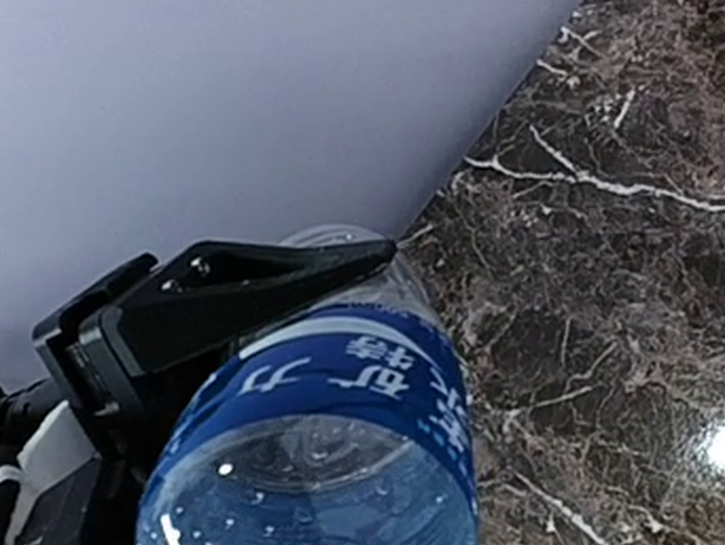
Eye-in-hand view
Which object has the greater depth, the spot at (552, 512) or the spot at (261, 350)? spot at (552, 512)
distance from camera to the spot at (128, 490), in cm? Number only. 15.8
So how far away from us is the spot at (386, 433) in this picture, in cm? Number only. 11.6
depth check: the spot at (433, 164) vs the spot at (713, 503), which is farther spot at (433, 164)
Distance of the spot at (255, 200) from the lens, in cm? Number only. 64.7
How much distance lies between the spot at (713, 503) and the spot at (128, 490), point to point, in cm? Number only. 33.9
